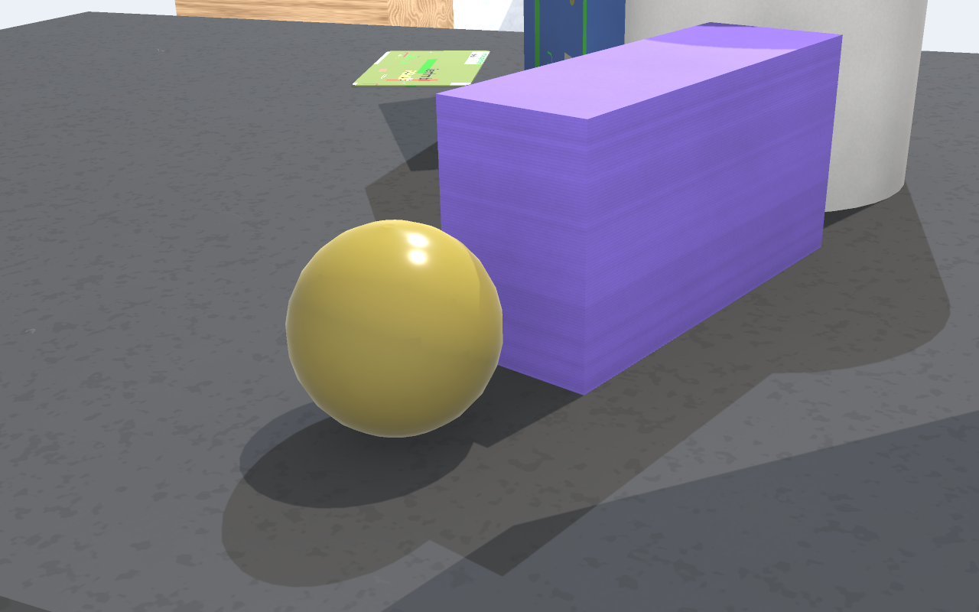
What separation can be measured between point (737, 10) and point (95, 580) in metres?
0.22

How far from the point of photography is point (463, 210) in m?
0.23

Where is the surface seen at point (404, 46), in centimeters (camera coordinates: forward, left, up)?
(59.3, 4.5, 14.0)

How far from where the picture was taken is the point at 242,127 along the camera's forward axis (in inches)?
17.05

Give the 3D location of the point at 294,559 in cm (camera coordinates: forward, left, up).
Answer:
(17.2, 3.0, -4.0)

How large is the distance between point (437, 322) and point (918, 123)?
29.4 cm

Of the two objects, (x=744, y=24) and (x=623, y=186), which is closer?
(x=623, y=186)

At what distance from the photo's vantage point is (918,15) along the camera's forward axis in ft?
1.04

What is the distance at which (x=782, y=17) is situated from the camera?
30.0 cm

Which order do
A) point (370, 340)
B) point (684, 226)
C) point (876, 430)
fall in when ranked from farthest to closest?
point (684, 226) > point (876, 430) > point (370, 340)

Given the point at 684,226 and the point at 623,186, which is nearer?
the point at 623,186

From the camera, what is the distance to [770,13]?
30.0 centimetres

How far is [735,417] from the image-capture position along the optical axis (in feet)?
0.69

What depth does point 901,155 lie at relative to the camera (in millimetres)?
332

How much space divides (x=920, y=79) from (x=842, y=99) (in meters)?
0.20

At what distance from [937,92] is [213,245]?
315 mm

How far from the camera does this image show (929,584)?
16.3cm
